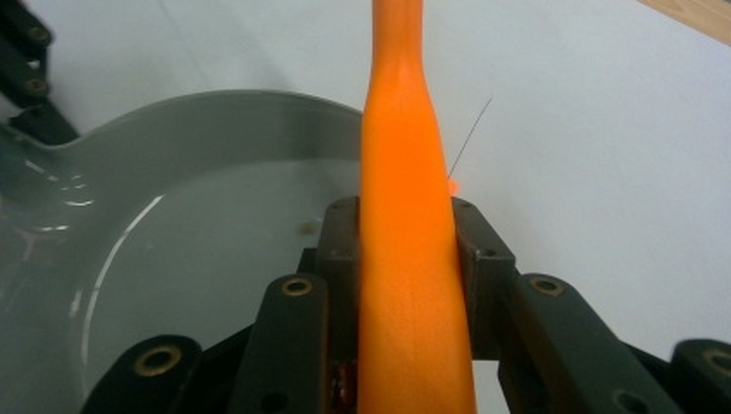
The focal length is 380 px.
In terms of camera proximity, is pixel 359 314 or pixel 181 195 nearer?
pixel 359 314

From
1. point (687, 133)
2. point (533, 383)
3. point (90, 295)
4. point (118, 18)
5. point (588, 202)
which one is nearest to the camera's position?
point (533, 383)

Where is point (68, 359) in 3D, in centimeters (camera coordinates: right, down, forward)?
(-11.3, 5.8, 14.2)

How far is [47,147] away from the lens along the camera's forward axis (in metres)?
0.158

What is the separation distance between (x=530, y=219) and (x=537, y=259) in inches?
0.79

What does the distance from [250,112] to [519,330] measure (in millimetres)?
159

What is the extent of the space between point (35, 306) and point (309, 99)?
14.7cm

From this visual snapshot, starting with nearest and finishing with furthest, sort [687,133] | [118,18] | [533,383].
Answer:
1. [533,383]
2. [687,133]
3. [118,18]

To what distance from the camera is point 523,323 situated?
0.066m

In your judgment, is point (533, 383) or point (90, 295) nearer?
point (533, 383)

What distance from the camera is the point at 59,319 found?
0.150 m

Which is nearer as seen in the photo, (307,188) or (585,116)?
(307,188)

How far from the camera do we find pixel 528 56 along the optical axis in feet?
0.781

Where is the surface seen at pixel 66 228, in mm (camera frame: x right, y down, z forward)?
(-138, 10, 172)

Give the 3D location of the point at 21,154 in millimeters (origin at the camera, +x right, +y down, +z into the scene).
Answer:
(-149, -23, 161)

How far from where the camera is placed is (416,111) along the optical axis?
0.373 feet

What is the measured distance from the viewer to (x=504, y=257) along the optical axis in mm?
75

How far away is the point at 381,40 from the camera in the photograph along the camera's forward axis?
0.123m

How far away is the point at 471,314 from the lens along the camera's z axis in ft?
0.257

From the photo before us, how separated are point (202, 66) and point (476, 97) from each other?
170 mm

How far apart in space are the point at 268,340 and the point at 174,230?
136mm

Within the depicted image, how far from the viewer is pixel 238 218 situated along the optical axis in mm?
175

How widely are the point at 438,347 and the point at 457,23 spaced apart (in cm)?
24.6
